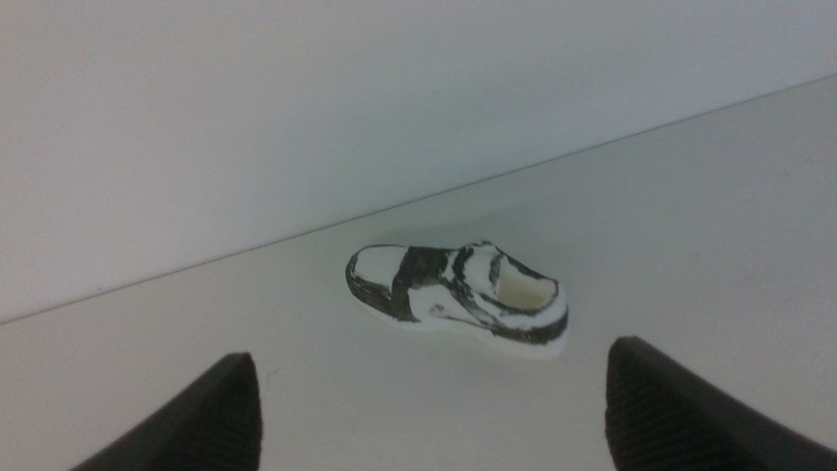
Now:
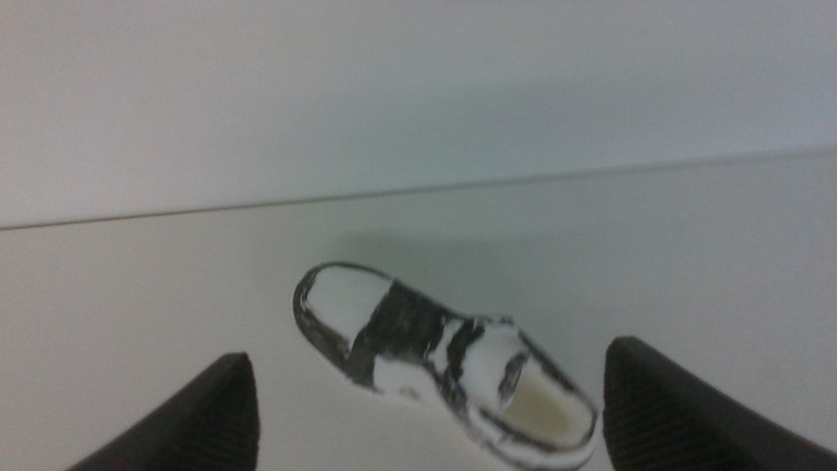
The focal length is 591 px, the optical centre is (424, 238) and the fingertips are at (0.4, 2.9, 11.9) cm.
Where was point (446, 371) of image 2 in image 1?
[454, 278]
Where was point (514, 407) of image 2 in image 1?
[503, 294]
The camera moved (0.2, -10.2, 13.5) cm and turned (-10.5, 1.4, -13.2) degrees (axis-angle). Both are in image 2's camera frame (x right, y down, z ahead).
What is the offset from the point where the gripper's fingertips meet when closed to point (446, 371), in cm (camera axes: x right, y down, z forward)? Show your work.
Match in image 1: (454, 278)
Lens distortion: small
With the camera's turn undone = (454, 278) rotated by (10.5, -1.4, 13.2) degrees = (442, 174)
Parallax in y = 174 - 371 = -197 px
Pixels from centre = 174 - 238 = -64 px
Depth = (focal length * move down - pixels from centre * move ahead) / parallax = (591 * (-10.2) - (-64) * 13.5) / (-197) = (-6028.2 - (-864)) / (-197) = -5164.2 / (-197) = 26.2 cm
Right of the camera = (x - centre x) * depth / focal length = (446 - 424) * 26.2 / 591 = 1.0 cm
Down from the camera = (y - centre y) * depth / focal length = (371 - 238) * 26.2 / 591 = 5.9 cm
From the fingertips = (right, down, depth) - fingertips = (1.0, 5.9, 26.2) - (0.4, 2.9, 11.9) = (0.6, 3.0, 14.3) cm
Between the fingers? no
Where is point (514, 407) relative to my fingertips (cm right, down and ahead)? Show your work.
Match in image 1: (503, 294)
Lens distortion: small
With the camera's turn undone = (503, 294) rotated by (10.5, -1.4, 13.2) degrees = (486, 201)
Parallax in y = 201 - 407 = -206 px
Pixels from centre = 201 - 238 = -37 px
Depth = (focal length * move down - pixels from centre * move ahead) / parallax = (591 * (-10.2) - (-37) * 13.5) / (-206) = (-6028.2 - (-499.5)) / (-206) = -5528.7 / (-206) = 26.8 cm
Right of the camera = (x - centre x) * depth / focal length = (514 - 424) * 26.8 / 591 = 4.1 cm
Down from the camera = (y - centre y) * depth / focal length = (407 - 238) * 26.8 / 591 = 7.7 cm
From the fingertips = (right, down, depth) - fingertips = (4.1, 7.7, 26.8) - (0.4, 2.9, 11.9) = (3.7, 4.8, 14.9) cm
Between the fingers? no
